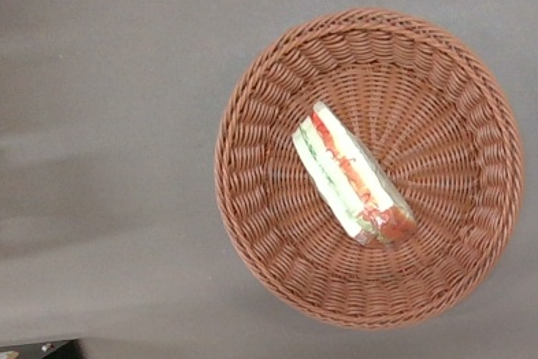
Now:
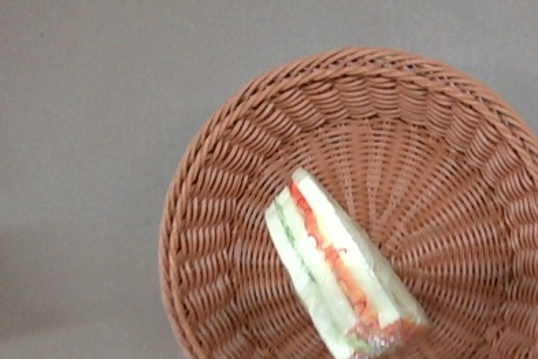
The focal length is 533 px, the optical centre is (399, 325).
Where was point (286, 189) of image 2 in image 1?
[308, 118]
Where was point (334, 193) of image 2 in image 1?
[344, 121]
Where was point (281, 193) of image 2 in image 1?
[304, 121]
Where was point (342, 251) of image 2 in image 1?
[352, 160]
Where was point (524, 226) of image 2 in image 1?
[488, 147]
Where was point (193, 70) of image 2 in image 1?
[235, 24]
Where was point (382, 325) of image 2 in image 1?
[382, 210]
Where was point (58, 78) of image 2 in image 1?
[131, 30]
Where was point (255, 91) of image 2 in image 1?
[287, 41]
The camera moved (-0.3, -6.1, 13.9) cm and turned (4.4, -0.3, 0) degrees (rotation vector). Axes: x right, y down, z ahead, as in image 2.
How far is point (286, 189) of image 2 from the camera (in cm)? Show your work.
In image 1: (308, 118)
Lens distortion: small
With the camera's turn undone = (308, 118) rotated by (-4.4, 0.3, 0) degrees = (313, 164)
Shift in x = 313 − 286 = 27 px
Pixels from centre = 313 − 399 = -86 px
Depth = (focal length × move right − pixels from centre × move ahead) / shift = (533 × (-0.3) − (-86) × 13.9) / 27 = (-159.9 − (-1195.4)) / 27 = 1035.5 / 27 = 38.4 cm
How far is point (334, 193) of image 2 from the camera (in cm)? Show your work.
In image 1: (344, 121)
Lens distortion: small
With the camera's turn undone = (344, 121) rotated by (-4.4, 0.3, 0) degrees = (348, 167)
Shift in y = 167 − 193 = -26 px
Pixels from centre = 167 − 325 = -158 px
Depth = (focal length × move down − pixels from centre × move ahead) / shift = (533 × (-6.1) − (-158) × 13.9) / (-26) = (-3251.3 − (-2196.2)) / (-26) = -1055.1 / (-26) = 40.6 cm
